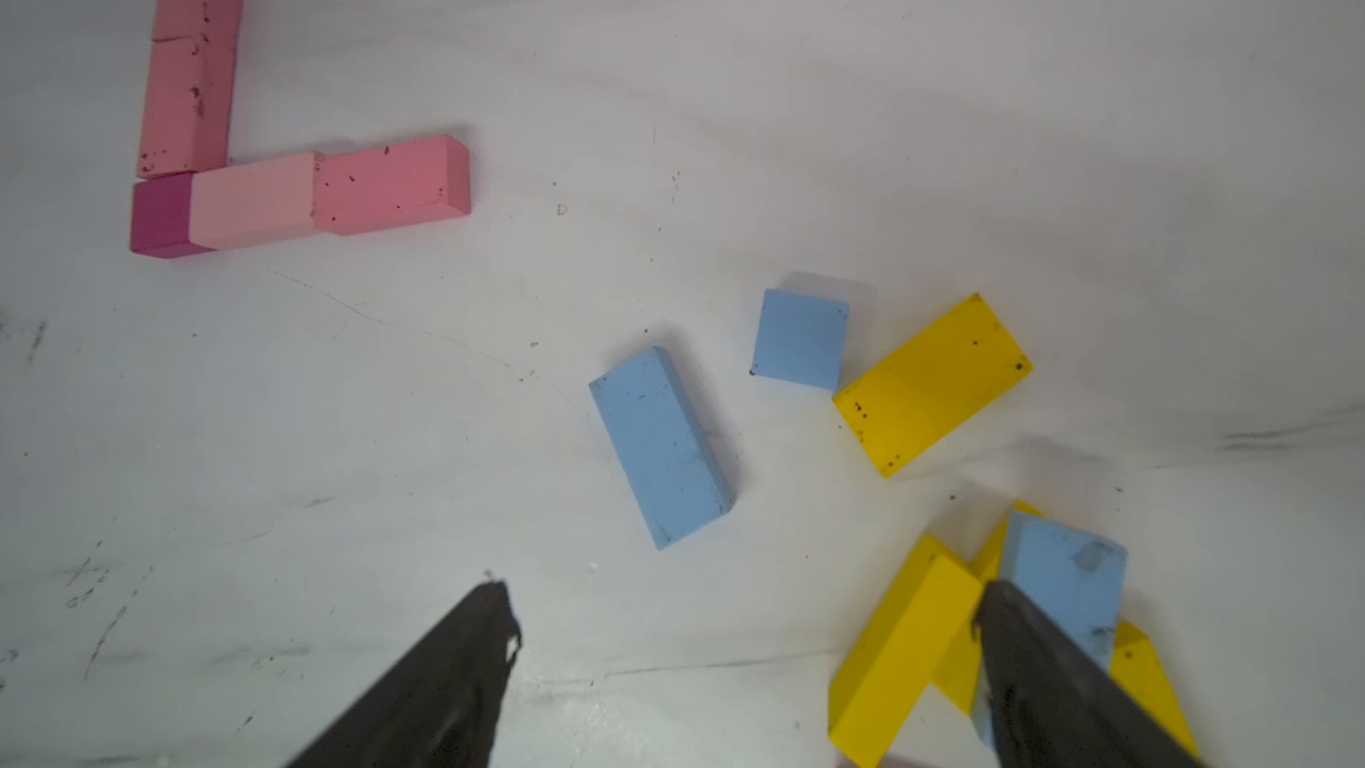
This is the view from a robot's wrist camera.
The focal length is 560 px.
direction to move the blue square to reach the blue block located at (1065, 575), left or right: right
Toward the tilted yellow block located at (903, 646), the blue square located at (799, 339) needs a camera-frame move of 1.1 in to the right, 3.2 in down and 1.3 in back.
The blue block located at (1065, 575) is the target; the vertical direction the blue square needs to travel in the image is down.
